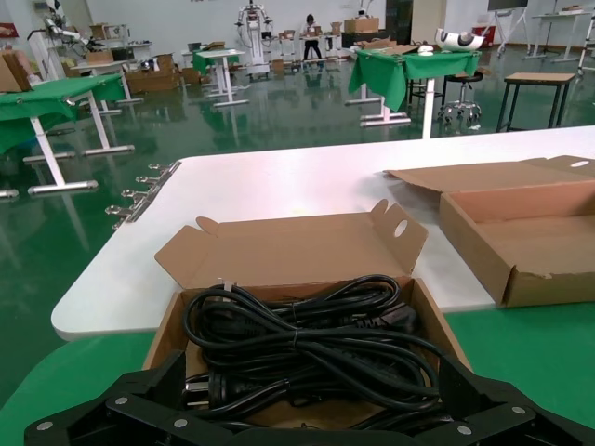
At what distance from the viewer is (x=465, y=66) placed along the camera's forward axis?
2.712 meters

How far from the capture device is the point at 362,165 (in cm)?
72.1

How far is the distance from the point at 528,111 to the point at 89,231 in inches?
159.59

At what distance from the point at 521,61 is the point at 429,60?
4.202 meters

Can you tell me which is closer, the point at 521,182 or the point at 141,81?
the point at 521,182

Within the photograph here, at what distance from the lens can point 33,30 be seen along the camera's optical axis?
477.1cm

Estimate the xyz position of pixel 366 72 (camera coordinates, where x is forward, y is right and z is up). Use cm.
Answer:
(343.3, 67.8, 140.7)

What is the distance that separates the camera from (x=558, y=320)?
35.3cm

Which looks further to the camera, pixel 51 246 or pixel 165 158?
pixel 165 158

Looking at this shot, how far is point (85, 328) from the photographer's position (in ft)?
1.296

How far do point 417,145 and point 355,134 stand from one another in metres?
2.901

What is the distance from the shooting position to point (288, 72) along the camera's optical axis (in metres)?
6.896

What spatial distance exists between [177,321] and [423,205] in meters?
0.401

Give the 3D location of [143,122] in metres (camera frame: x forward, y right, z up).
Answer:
(4.767, -1.988, 1.297)

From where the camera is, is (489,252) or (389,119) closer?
(489,252)

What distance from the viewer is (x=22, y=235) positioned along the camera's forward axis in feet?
7.678

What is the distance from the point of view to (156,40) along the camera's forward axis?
6.423 metres

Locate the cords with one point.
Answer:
[308, 339]
